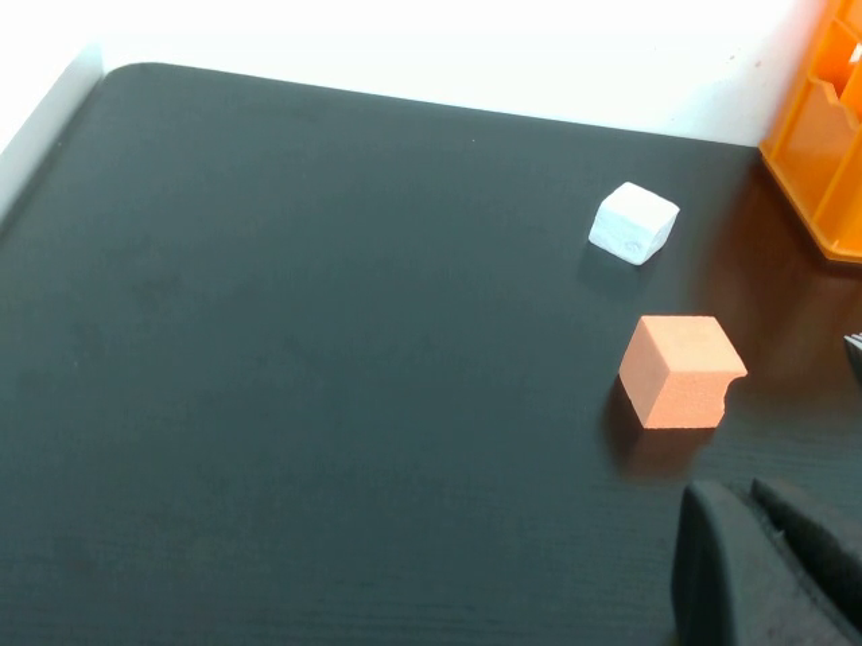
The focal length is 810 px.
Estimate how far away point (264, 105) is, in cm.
56.3
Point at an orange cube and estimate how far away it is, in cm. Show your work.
Location: (680, 370)
Endpoints: (618, 372), (746, 372)
Size in pixels = 746 − 618 = 128 px
Physical size ≈ 6.0 cm
Distance = focal length × physical size / size in pixels = 810 × 6.0 / 128 = 38.0 cm
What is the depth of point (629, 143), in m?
0.600
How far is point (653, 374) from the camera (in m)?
0.368
